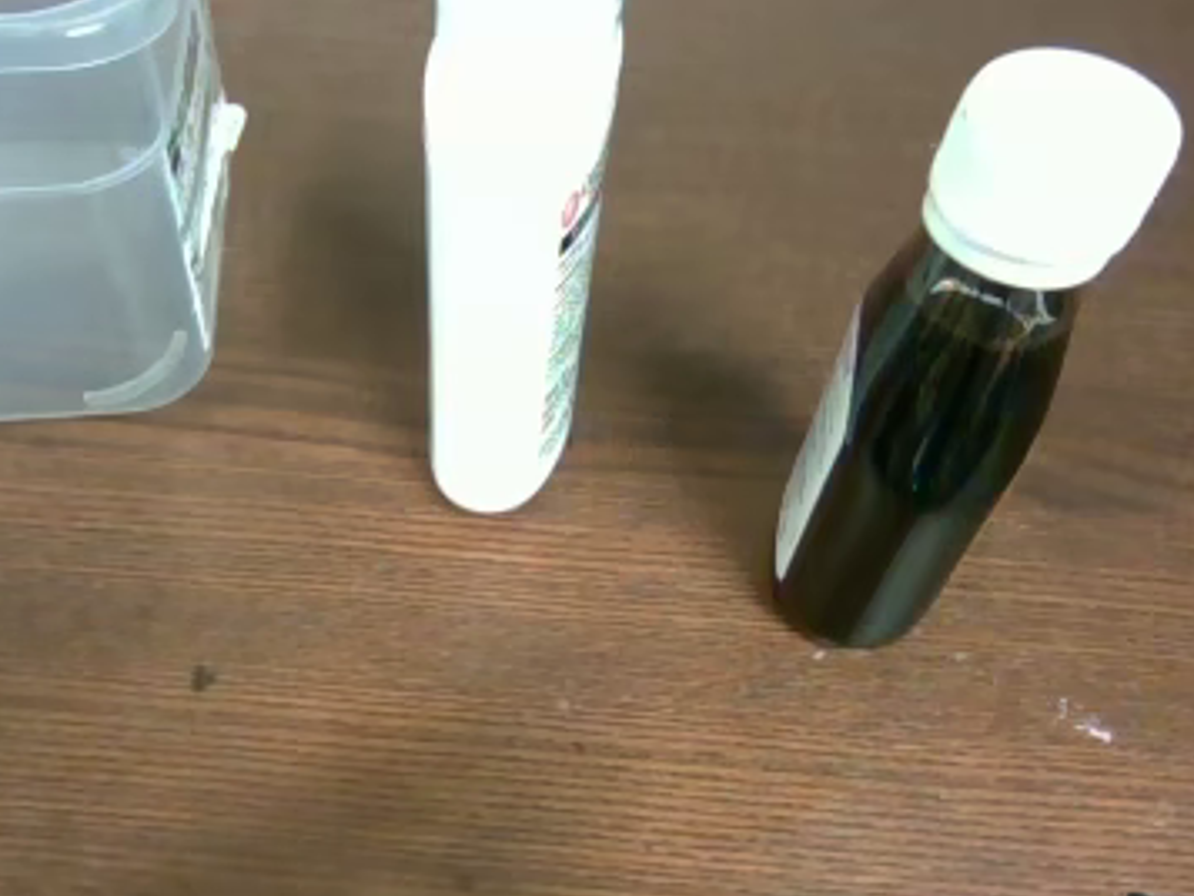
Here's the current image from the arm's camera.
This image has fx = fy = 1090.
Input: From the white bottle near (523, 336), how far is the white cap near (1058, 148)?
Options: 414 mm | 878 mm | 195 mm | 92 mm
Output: 92 mm
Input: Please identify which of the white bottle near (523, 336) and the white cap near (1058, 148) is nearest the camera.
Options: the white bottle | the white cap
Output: the white cap
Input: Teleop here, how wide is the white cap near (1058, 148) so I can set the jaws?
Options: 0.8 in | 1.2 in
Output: 1.2 in
